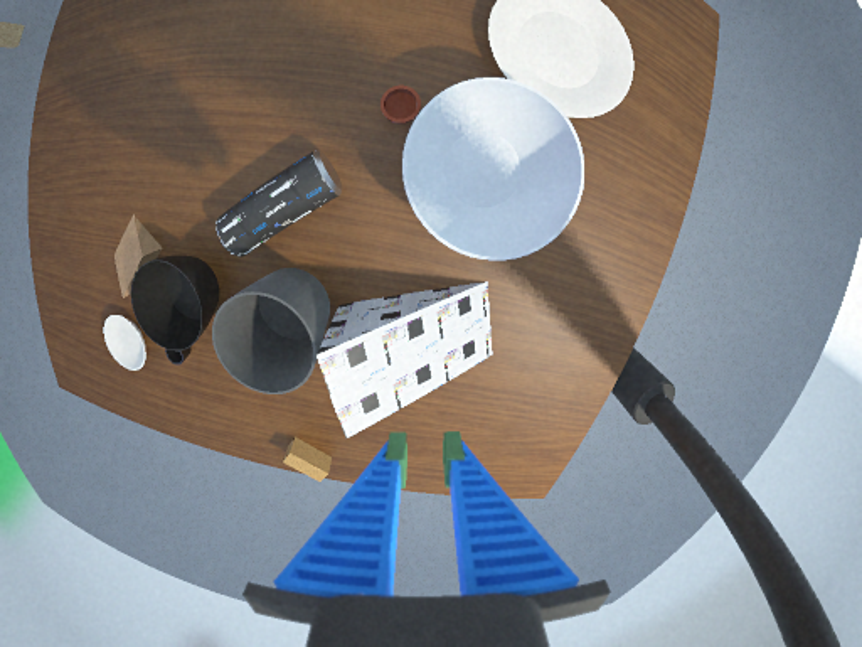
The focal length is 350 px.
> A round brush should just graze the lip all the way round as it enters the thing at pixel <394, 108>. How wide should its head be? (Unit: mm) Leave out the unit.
33
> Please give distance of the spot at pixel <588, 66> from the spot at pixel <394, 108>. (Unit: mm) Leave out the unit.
228
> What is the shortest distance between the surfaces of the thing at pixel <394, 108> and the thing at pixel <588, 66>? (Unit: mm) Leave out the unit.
88
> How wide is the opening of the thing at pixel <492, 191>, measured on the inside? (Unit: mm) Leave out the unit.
161
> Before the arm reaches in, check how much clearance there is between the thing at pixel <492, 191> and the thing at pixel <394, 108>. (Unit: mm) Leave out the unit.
22
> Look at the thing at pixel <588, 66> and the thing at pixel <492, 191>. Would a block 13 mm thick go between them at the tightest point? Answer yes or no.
Yes
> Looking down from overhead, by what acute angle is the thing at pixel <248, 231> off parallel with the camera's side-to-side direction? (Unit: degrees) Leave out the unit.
26
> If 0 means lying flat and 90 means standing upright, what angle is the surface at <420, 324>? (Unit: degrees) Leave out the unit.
34
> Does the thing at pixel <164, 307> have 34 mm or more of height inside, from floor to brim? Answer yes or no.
Yes
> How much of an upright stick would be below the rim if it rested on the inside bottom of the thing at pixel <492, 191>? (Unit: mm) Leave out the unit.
68
